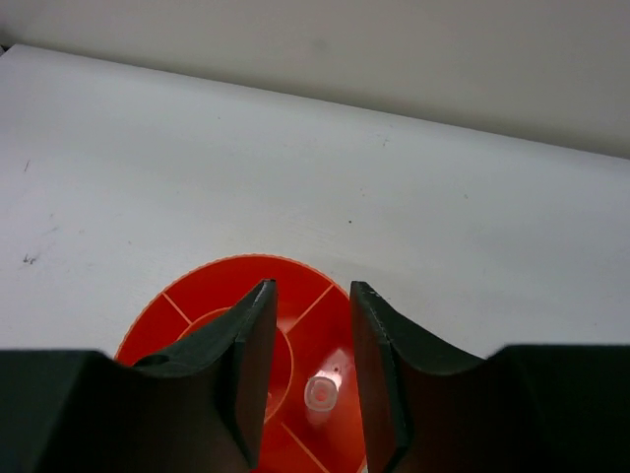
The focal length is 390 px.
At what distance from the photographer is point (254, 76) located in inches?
18.38

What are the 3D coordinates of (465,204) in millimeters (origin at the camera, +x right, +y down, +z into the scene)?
(144, -29, 363)

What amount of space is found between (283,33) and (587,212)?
0.343 metres

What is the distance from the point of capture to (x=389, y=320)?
0.328 ft

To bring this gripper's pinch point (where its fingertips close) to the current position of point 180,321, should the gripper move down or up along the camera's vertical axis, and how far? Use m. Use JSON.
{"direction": "down", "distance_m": 0.031}

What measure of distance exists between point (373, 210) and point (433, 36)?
0.549ft

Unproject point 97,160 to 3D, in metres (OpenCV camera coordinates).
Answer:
(-0.240, -0.084, 0.432)

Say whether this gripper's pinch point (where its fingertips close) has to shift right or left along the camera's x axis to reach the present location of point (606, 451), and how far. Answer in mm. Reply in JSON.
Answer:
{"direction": "right", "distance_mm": 22}

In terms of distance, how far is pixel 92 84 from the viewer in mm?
506

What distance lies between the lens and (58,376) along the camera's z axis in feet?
0.107

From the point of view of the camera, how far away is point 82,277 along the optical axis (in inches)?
13.90

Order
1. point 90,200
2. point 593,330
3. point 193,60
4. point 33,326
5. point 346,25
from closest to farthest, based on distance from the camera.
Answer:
1. point 593,330
2. point 33,326
3. point 346,25
4. point 90,200
5. point 193,60

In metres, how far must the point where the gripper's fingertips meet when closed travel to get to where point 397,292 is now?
0.189

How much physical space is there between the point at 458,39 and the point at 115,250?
37.2 cm

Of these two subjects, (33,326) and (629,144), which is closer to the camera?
(33,326)

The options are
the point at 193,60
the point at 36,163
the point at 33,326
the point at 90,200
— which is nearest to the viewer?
the point at 33,326

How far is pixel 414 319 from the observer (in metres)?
0.309

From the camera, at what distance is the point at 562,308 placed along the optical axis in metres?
0.304

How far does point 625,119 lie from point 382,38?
0.237 metres

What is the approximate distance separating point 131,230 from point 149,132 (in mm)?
135

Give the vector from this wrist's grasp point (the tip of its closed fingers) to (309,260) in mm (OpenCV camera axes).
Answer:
(-2, 2, 195)

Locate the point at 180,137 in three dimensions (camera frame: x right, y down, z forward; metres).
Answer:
(-0.149, -0.111, 0.440)

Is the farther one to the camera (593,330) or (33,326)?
(33,326)

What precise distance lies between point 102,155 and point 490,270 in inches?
16.52

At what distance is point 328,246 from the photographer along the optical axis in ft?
1.149

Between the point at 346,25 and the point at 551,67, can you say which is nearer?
the point at 551,67

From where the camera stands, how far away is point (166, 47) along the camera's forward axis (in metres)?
0.476
